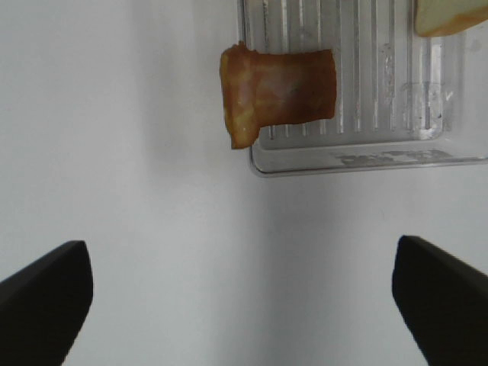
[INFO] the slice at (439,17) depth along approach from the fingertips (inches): 4.6
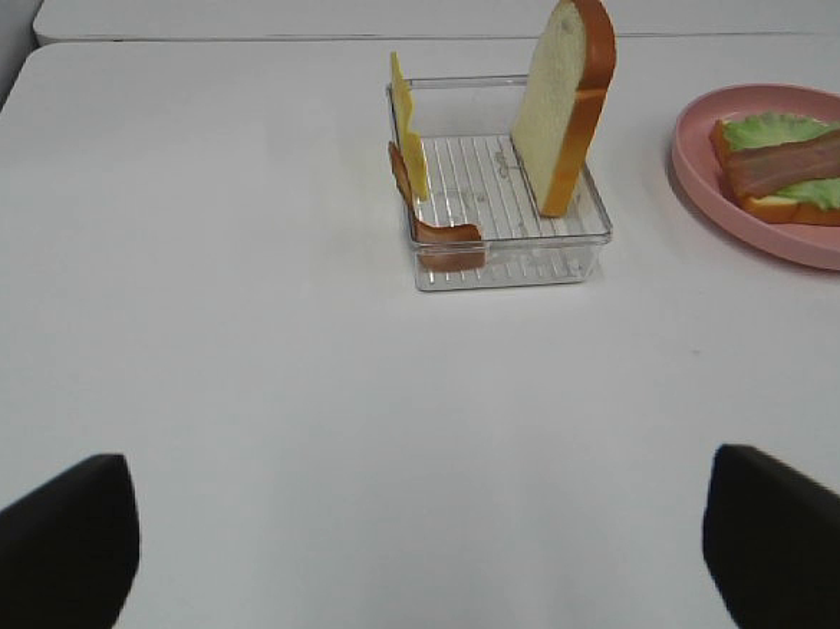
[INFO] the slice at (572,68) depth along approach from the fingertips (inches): 15.4
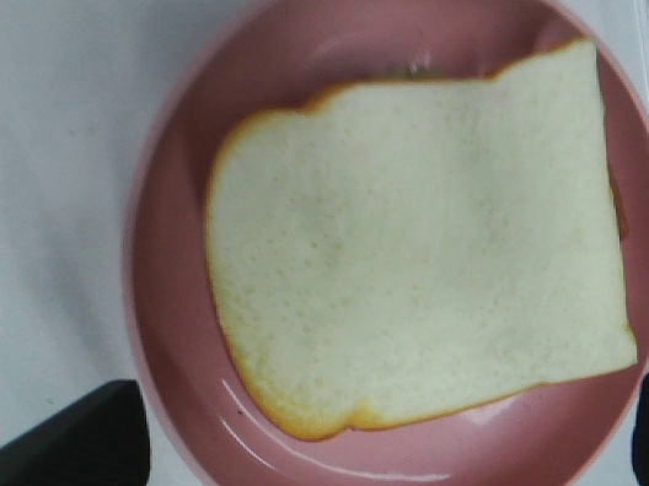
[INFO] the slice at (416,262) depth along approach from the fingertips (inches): 3.4
